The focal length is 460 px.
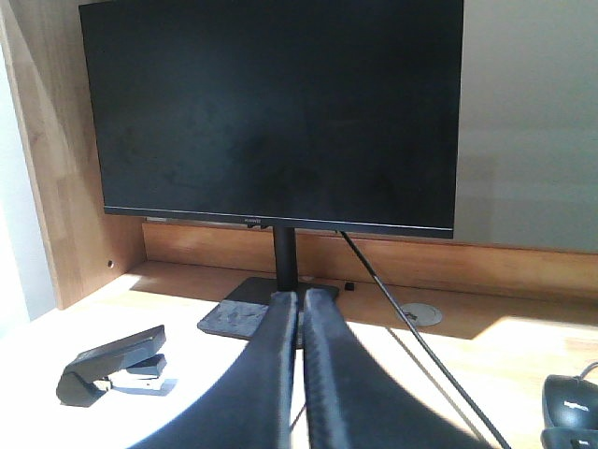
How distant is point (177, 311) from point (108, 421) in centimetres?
25.5

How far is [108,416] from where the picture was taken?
1.688 ft

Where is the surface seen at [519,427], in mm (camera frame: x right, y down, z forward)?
(223, 221, 469)

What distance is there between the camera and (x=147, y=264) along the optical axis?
37.78 inches

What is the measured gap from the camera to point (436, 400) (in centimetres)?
51.8

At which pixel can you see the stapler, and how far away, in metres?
[118, 372], 0.537 metres

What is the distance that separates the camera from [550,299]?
27.81 inches

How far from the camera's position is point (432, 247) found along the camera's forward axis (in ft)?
2.48

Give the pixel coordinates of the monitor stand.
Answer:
(257, 312)

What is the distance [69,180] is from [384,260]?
54.7 cm

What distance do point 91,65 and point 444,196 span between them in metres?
0.55

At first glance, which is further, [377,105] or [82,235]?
[82,235]

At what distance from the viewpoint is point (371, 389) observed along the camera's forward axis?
74 mm

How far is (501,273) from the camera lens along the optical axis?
28.50 inches

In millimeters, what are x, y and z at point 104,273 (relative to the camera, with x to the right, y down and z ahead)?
(-363, 121, 871)

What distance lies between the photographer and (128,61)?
2.216ft

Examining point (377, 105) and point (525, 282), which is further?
point (525, 282)

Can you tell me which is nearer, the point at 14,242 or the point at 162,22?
the point at 162,22

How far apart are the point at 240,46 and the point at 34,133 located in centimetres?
35.8
